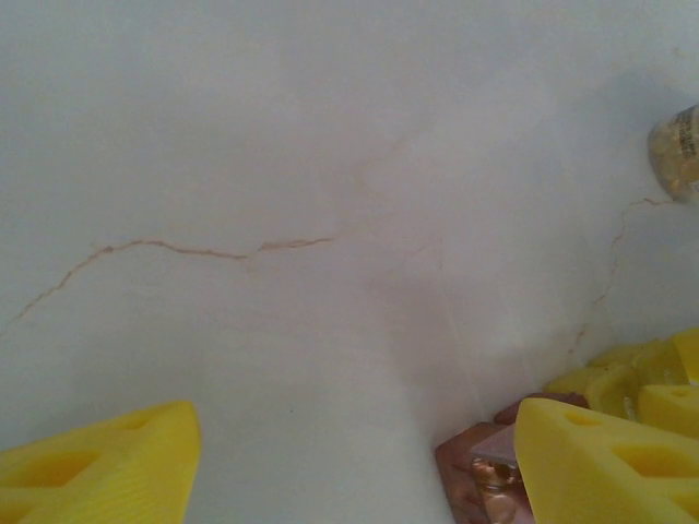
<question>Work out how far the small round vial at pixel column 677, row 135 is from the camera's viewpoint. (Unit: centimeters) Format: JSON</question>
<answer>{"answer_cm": 22.9}</answer>
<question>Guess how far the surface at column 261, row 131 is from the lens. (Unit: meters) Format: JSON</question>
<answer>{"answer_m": 0.146}</answer>
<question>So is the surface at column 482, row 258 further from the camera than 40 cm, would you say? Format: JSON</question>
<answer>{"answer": false}</answer>
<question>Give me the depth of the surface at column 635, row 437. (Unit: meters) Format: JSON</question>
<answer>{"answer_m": 0.071}</answer>
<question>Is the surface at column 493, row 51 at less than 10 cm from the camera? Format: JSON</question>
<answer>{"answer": false}</answer>
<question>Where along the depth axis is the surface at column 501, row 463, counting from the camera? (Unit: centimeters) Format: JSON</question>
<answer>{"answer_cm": 13.0}</answer>
